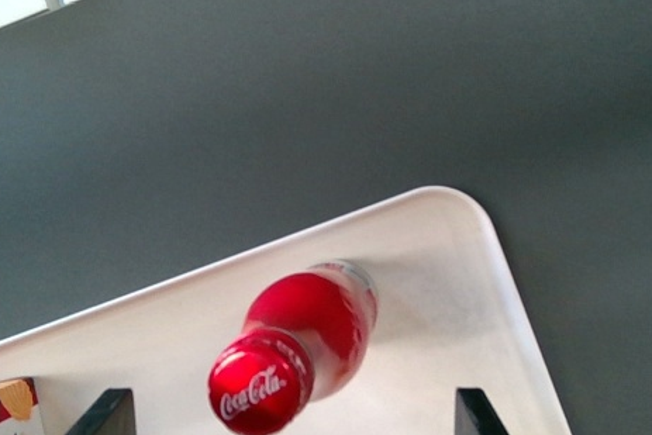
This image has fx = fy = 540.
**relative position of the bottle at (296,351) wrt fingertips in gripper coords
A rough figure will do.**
Right 2 mm; up 12 mm; forward 5 mm.

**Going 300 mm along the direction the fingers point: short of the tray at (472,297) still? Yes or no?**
No.

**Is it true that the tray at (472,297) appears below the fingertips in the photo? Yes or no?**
No.

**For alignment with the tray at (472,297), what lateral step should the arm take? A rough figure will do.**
Right 96 mm.

